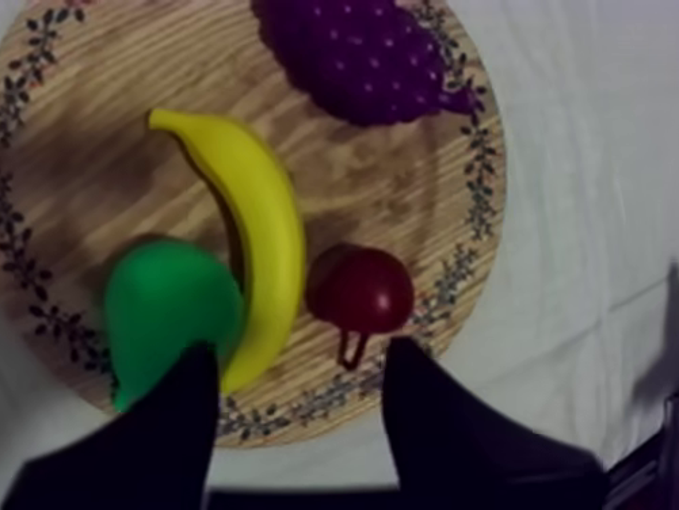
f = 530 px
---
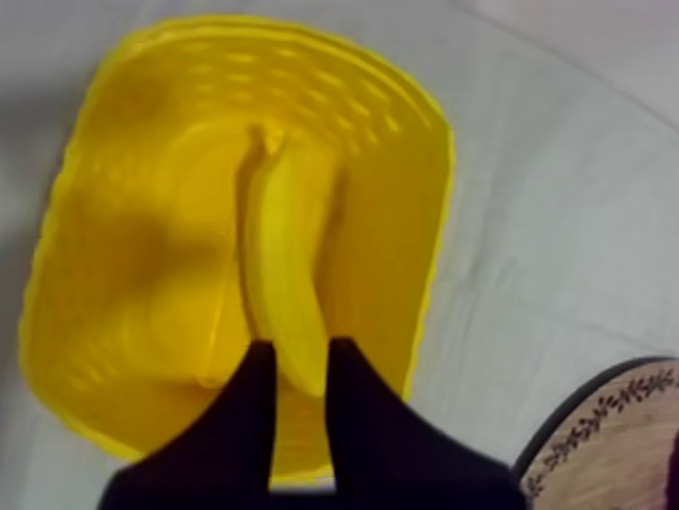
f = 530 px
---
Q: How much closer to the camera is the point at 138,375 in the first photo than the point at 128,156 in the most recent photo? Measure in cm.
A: 6.5
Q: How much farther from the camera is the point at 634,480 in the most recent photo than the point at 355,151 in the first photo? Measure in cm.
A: 8.5
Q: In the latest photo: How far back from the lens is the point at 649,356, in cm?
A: 41.0
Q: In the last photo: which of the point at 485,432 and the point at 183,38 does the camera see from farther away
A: point at 485,432
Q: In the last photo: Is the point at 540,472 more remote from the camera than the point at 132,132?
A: yes
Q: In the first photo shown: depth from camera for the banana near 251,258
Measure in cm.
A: 26.1
